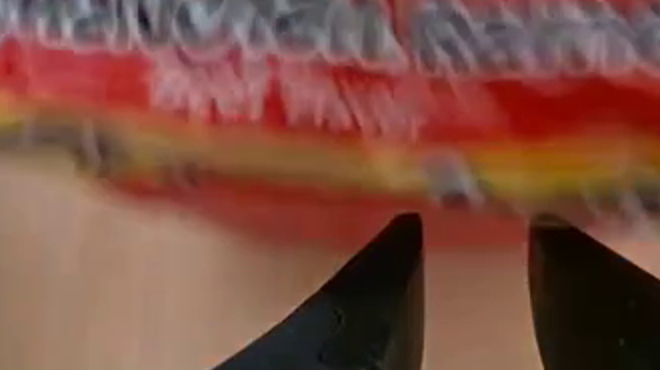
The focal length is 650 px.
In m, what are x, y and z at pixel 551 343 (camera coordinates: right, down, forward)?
(0.032, 0.023, 0.091)

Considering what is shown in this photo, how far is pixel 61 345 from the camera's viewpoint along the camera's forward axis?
185mm

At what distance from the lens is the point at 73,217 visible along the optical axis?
0.644 ft

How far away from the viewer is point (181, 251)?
0.187 metres

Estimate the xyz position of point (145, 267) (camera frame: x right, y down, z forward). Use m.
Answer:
(-0.049, 0.022, 0.188)

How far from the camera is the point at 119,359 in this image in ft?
0.594

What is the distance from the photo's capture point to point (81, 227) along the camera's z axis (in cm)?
19.5

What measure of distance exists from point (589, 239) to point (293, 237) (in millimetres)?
103

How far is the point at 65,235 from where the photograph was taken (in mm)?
195

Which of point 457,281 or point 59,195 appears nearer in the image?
point 457,281

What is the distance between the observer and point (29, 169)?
8.02 inches

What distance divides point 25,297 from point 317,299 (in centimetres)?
14.1

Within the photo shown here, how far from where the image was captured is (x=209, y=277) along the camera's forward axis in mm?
183

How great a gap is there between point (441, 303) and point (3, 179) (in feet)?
0.435

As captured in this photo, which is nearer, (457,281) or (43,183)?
(457,281)

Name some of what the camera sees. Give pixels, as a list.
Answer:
- red packets (387, 33)

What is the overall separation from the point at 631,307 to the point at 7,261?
17.6cm
